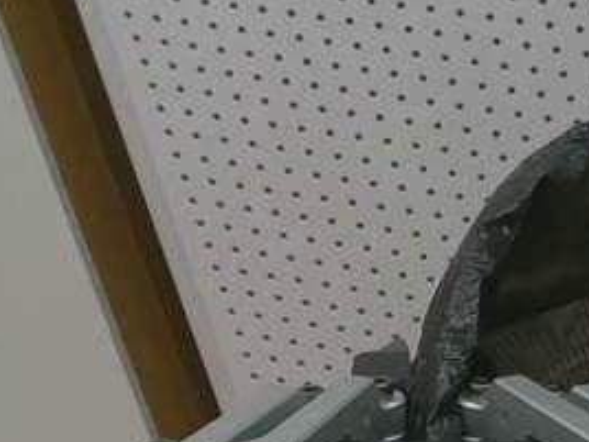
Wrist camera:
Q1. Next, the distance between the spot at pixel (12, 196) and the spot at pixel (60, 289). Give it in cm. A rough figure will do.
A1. It's about 8 centimeters.

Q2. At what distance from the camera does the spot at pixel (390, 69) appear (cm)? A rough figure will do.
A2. It's about 54 centimeters away.

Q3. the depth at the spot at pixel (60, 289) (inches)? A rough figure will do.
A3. It's about 26 inches away.

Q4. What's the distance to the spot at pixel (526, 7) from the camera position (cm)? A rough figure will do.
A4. Approximately 51 centimeters.

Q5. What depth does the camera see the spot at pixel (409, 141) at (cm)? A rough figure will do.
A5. The depth is 55 centimeters.

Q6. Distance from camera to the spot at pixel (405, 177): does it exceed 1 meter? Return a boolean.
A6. false

